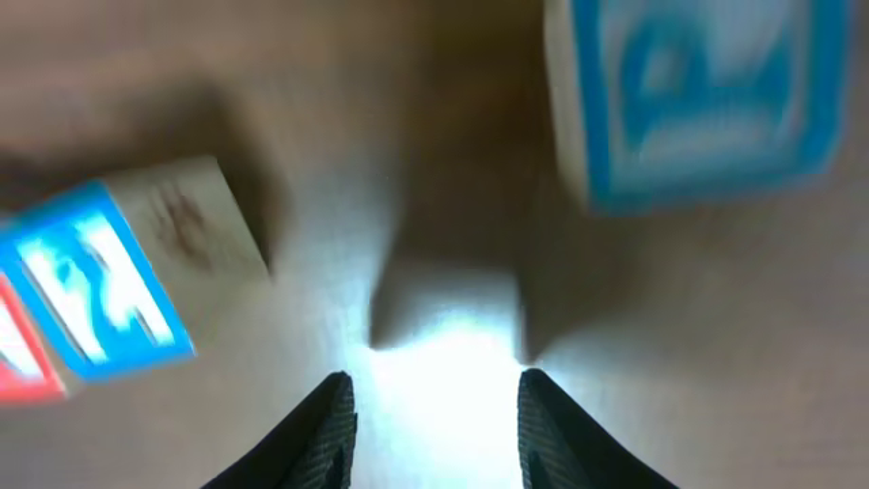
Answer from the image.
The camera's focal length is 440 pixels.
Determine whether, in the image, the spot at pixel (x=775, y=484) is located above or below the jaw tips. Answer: Below.
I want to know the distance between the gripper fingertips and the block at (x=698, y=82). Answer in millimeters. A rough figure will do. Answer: 76mm.
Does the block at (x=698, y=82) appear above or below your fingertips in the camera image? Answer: Above.
